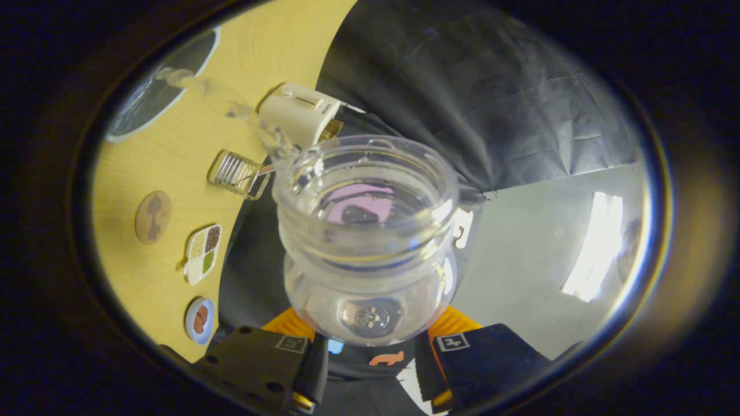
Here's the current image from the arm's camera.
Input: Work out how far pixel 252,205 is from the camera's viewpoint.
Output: approximately 24.9 inches
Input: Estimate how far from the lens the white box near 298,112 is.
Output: approximately 12.0 inches
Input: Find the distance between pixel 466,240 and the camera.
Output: approximately 45.7 inches
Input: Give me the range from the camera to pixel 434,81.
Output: approximately 23.5 inches
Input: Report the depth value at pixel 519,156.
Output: approximately 33.3 inches
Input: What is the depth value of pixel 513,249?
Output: approximately 42.5 inches
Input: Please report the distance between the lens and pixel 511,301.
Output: approximately 38.3 inches
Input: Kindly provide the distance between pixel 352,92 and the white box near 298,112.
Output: approximately 24.7 inches
